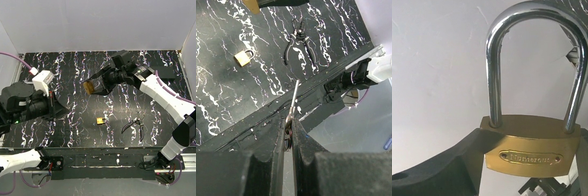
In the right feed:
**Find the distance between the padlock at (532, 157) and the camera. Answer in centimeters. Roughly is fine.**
14

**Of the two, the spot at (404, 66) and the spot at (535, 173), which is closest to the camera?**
spot at (535, 173)

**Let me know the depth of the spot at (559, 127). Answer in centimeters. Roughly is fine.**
13

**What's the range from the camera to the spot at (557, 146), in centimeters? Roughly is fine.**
13

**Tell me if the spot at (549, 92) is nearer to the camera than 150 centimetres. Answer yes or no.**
yes

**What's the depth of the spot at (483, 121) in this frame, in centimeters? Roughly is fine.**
15

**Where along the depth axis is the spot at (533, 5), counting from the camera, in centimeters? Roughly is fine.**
10

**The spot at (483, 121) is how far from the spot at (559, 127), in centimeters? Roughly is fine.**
5

